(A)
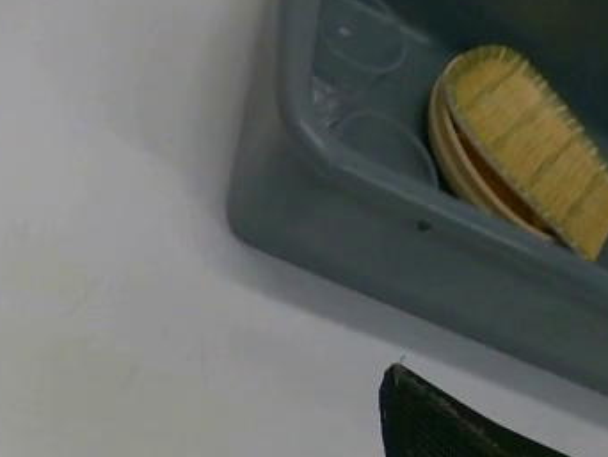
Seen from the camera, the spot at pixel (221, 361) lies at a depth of 44.5 cm.
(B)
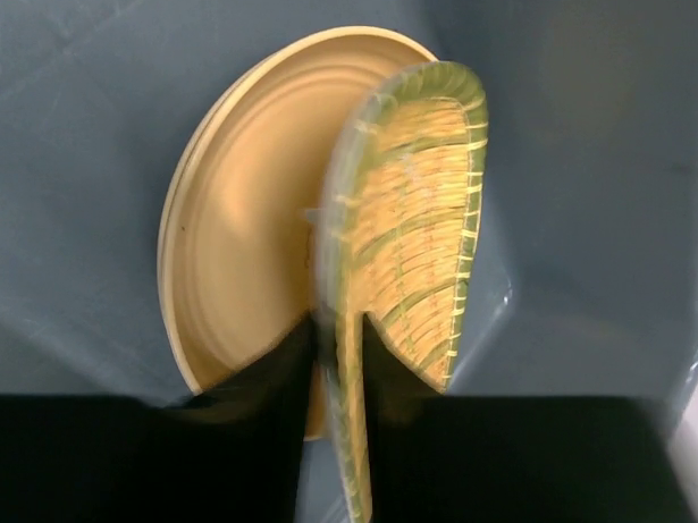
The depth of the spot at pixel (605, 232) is 28.2 cm.
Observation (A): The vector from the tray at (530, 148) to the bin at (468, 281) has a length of 26.5 cm.
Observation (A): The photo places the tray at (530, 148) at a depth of 69.6 cm.
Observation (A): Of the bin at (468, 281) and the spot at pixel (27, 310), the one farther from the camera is the bin at (468, 281).
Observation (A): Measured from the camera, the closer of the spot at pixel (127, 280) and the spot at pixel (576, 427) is the spot at pixel (127, 280).
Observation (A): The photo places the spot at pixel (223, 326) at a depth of 45.8 cm.
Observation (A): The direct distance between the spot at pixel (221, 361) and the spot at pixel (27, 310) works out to 12.7 cm.
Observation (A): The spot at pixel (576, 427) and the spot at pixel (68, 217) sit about 44.3 cm from each other.
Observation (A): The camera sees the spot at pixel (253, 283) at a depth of 48.8 cm.
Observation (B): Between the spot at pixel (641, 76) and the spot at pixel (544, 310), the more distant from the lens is the spot at pixel (544, 310).
